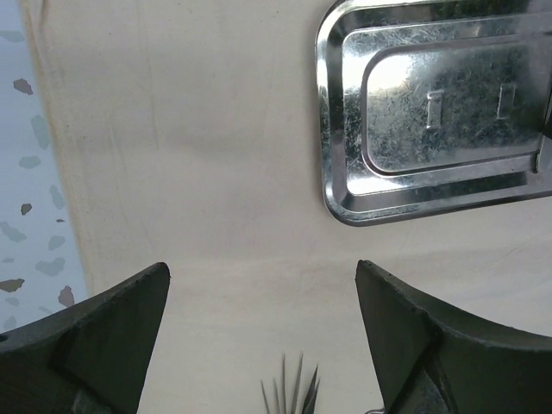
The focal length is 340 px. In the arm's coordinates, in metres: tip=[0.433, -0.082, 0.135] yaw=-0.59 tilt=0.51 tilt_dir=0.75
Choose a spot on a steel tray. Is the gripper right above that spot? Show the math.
Steel tray: at (434, 88)
Spot straight below the gripper: (249, 189)
Error right in the picture ≈ 0.138 m
Error up in the picture ≈ 0.076 m
Picture right, in the arm's axes = (cos(yaw), sin(yaw)) = (cos(-0.59), sin(-0.59)) = (0.831, -0.556)
Picture up, in the arm's axes = (-sin(yaw), cos(yaw)) = (0.556, 0.831)
Move = error right × picture right + error up × picture up = 0.138 × (0.831, -0.556) + 0.076 × (0.556, 0.831) = (0.157, -0.014) m
New position = tip + move = (0.433, -0.082) + (0.157, -0.014) = (0.590, -0.096) m
Length of the move = √(0.157² + (-0.014)²) = 0.158 m
Lined up (within 0.02 m)? 0.158 ≥ 0.02, so no
